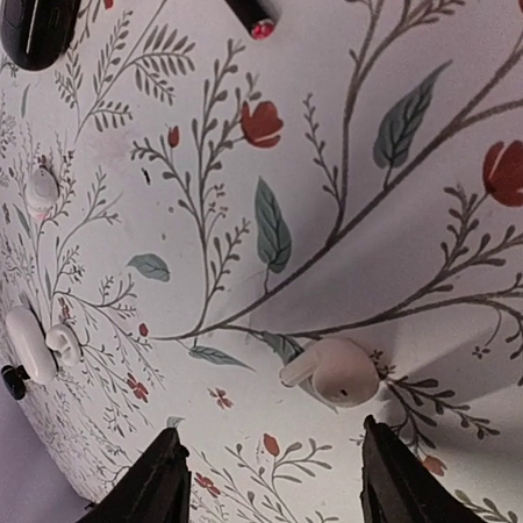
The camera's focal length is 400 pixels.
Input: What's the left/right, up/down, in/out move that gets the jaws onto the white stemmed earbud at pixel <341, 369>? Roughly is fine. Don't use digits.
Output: Two centimetres to the right, two centimetres up, one centimetre forward
